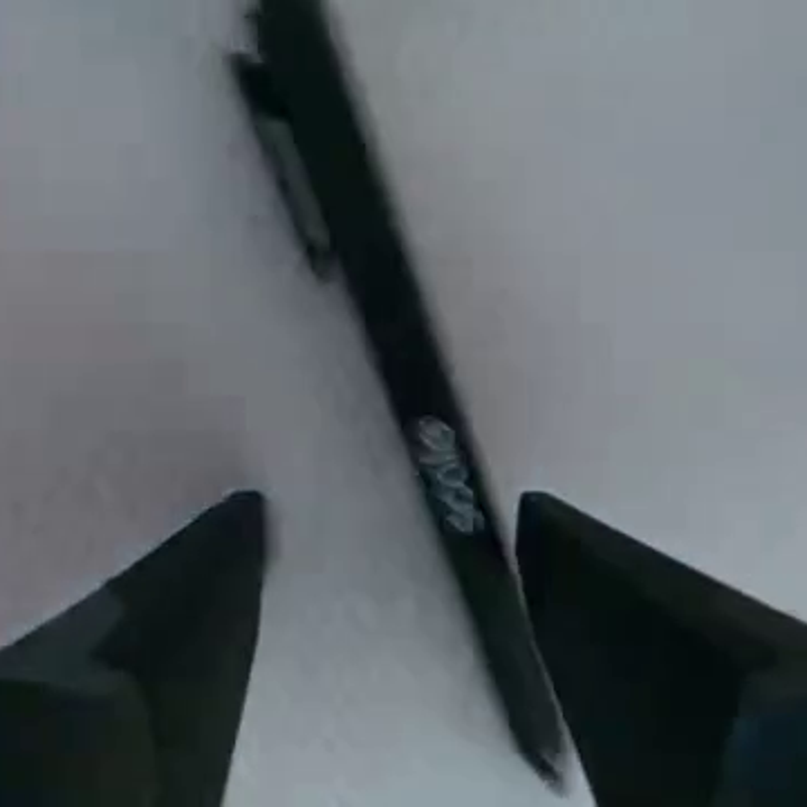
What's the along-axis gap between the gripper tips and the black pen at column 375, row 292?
1.0 centimeters

